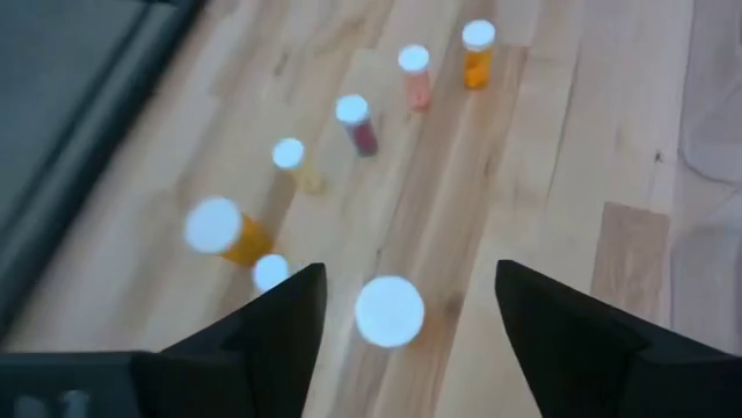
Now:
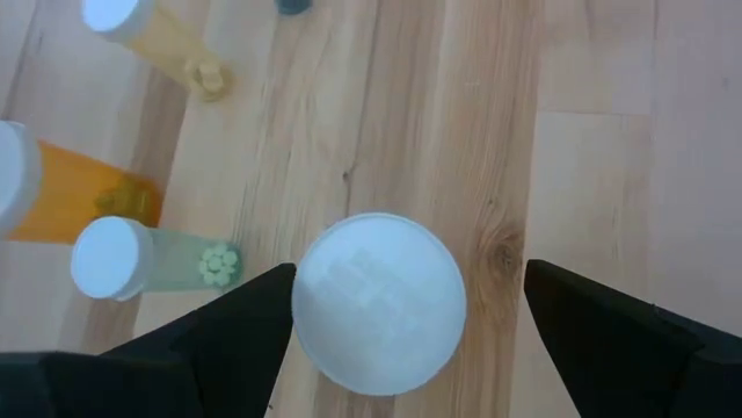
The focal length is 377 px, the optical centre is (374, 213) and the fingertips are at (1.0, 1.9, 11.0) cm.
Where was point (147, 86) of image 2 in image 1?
[274, 178]
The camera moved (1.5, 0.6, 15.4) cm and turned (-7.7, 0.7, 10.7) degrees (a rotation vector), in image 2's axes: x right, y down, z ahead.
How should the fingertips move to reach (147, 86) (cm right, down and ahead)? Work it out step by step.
In image 1: (274, 178)
Lens distortion: small
Without the rotation = (274, 178) rotated by (7.7, -0.7, -10.7) degrees = (258, 146)
Disparity in x = 258 - 147 = 111 px
Pixels from centre = 258 - 374 = -116 px
Depth = (focal length · move right - pixels from centre · move ahead) / disparity = (377 · 1.5 - (-116) · 15.4) / 111 = (565.5 - (-1786.4)) / 111 = 2351.9 / 111 = 21.2 cm
Right of the camera ≈ -12.9 cm
Down from the camera ≈ -7.2 cm
Offset = (right, down, depth) - fingertips = (-12.9, -7.2, 21.2) - (1.0, 1.9, 11.0) = (-13.9, -9.1, 10.2) cm
Between the fingers? no
